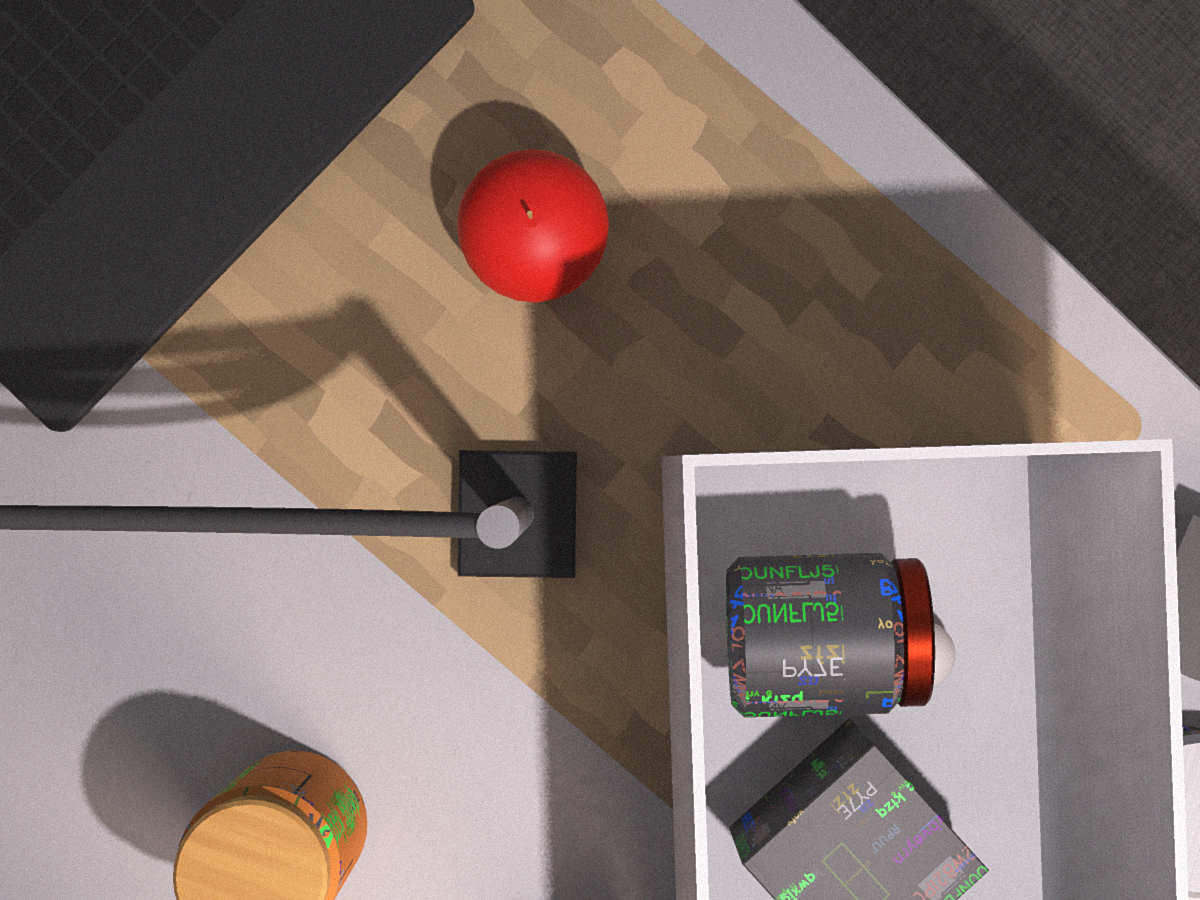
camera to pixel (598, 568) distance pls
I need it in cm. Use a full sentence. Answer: In this image, the depth of pixel (598, 568) is roughly 92.0 cm.
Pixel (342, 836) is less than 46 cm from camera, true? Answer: no
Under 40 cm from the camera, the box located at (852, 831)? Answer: no
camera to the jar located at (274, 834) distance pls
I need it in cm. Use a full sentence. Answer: The range from the camera to the jar located at (274, 834) is 79.4 cm.
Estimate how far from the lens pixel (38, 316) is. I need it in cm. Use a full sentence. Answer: The estimated depth of pixel (38, 316) from the camera is 90.8 cm.
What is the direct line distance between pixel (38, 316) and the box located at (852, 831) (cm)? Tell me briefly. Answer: Straight-line distance, pixel (38, 316) to the box located at (852, 831): 49.7 cm.
